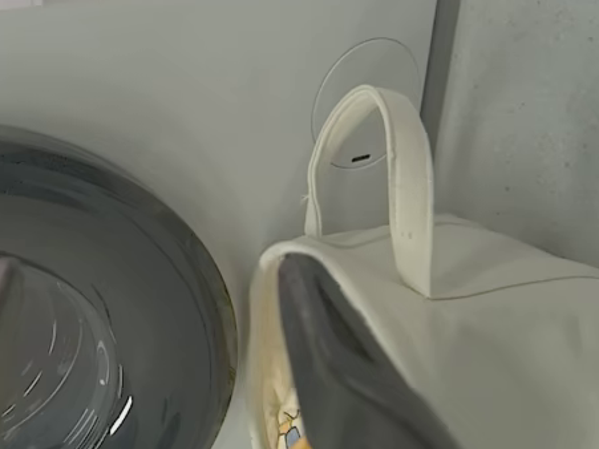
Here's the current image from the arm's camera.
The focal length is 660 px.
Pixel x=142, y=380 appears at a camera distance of 22 in.
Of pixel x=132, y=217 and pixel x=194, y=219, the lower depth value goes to pixel x=132, y=217.
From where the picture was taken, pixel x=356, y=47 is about 20 in away.
